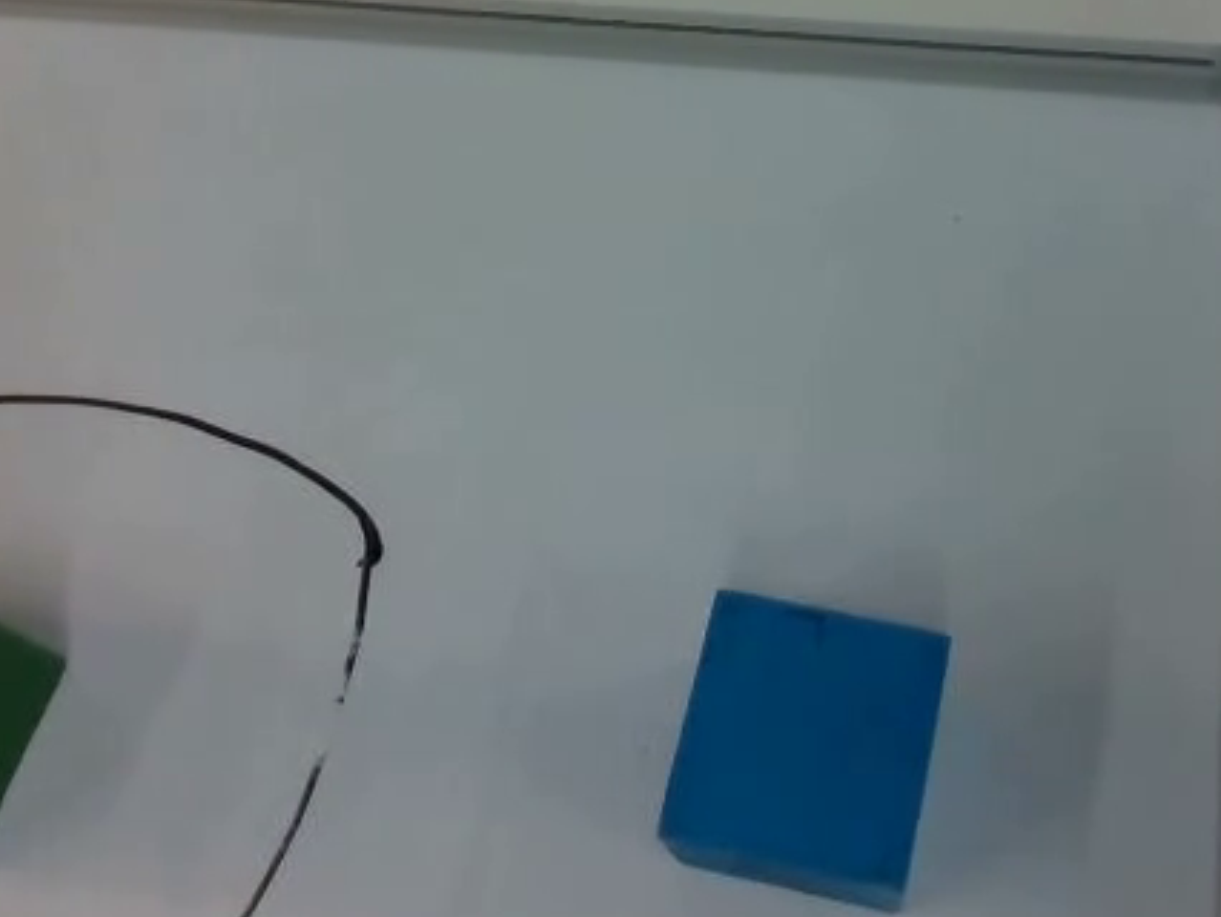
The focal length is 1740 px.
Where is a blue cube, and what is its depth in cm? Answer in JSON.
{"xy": [803, 749], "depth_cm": 34.2}
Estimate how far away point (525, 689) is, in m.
0.406
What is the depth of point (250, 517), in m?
0.431
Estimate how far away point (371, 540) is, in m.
0.424
